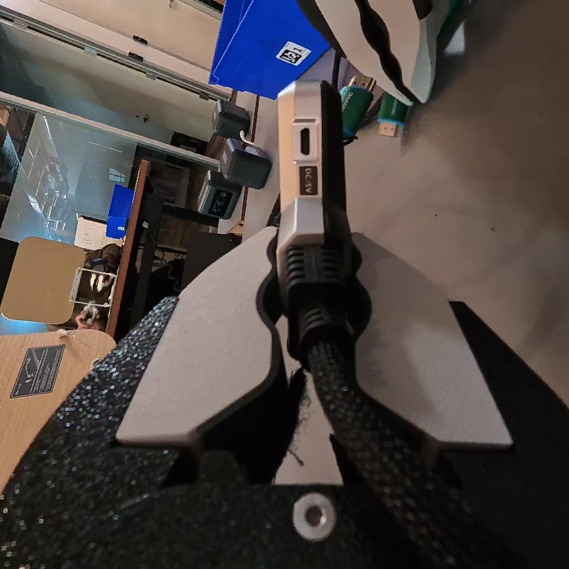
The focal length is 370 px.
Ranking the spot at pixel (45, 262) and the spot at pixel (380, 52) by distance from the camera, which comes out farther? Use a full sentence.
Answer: Between the spot at pixel (45, 262) and the spot at pixel (380, 52), the one lying at greater depth is the spot at pixel (45, 262).
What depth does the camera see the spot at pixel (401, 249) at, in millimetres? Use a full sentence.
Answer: The camera sees the spot at pixel (401, 249) at a depth of 247 millimeters.
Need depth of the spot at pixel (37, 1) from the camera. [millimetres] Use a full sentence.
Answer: In camera coordinates, the spot at pixel (37, 1) has a depth of 3833 millimeters.
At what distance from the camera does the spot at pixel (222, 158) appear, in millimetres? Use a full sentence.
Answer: The spot at pixel (222, 158) lies at roughly 546 millimeters from the camera.
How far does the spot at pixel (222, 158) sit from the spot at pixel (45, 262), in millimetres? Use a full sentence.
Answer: The real-world distance between the spot at pixel (45, 262) and the spot at pixel (222, 158) is approximately 1372 millimeters.
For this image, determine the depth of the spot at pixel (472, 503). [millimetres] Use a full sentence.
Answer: Along the camera's viewing axis, the spot at pixel (472, 503) is 54 millimeters out.
